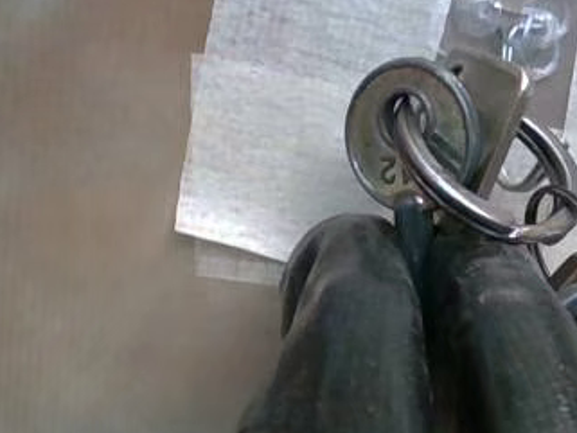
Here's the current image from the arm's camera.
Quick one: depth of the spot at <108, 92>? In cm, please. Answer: Estimated at 10.8 cm.
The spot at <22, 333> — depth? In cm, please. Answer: 11.4 cm from the camera.
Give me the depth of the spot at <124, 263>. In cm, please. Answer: Somewhere near 11.3 cm.
